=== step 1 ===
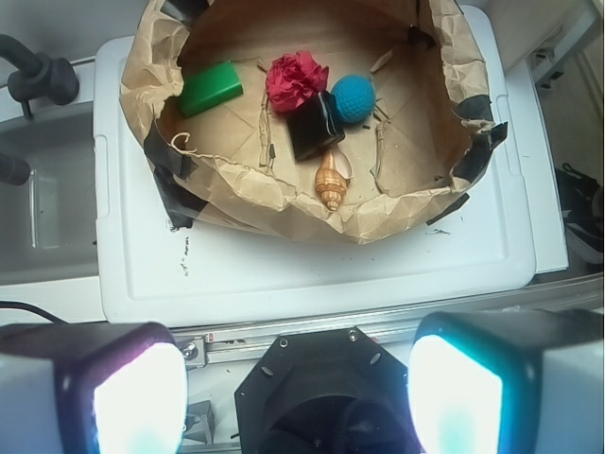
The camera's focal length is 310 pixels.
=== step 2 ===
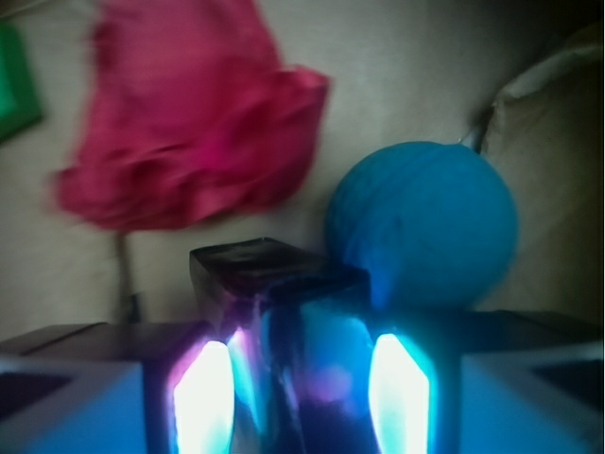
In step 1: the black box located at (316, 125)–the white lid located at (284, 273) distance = 13.3 cm
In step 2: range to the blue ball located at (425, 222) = 5.3 cm
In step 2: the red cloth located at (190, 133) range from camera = 4.2 cm
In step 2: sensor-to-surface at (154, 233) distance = 9.2 cm
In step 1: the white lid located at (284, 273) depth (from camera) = 28.4 cm
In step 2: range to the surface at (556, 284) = 8.9 cm
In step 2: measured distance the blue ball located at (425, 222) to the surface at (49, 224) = 10.4 cm
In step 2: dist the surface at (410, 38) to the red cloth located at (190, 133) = 6.8 cm
